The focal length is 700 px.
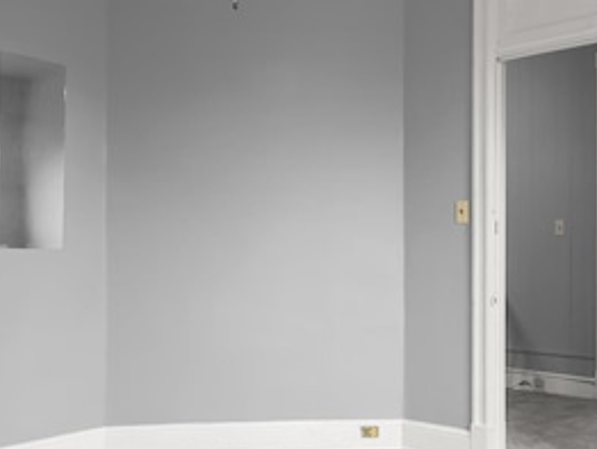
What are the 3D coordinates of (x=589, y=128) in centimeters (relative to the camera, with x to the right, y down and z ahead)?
(226, -74, 527)

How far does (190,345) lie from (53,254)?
0.86 m

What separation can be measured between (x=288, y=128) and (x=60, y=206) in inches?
50.4

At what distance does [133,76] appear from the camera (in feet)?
13.5

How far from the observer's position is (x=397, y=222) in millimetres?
3980

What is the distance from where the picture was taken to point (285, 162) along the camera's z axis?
4.03 m

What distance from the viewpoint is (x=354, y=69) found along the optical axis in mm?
4040

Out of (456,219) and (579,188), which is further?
(579,188)

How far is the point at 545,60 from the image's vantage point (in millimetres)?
5518

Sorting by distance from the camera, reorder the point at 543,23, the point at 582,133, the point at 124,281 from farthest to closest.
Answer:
the point at 582,133 → the point at 124,281 → the point at 543,23

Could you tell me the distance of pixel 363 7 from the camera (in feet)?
13.3

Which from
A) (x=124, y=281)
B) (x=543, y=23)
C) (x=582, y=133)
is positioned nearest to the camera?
(x=543, y=23)

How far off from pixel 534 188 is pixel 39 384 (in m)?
3.91

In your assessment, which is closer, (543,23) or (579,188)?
(543,23)

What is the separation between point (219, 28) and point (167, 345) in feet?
5.90

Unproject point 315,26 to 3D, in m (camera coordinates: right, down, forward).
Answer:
(0.12, -1.11, 4.05)

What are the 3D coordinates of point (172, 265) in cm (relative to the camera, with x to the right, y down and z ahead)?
(-69, 24, 403)

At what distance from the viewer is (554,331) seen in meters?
5.43

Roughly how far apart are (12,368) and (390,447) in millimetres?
2008

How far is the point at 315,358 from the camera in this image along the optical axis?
3.95m

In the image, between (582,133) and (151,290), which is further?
(582,133)

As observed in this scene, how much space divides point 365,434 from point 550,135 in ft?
9.82

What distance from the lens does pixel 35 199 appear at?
12.4ft
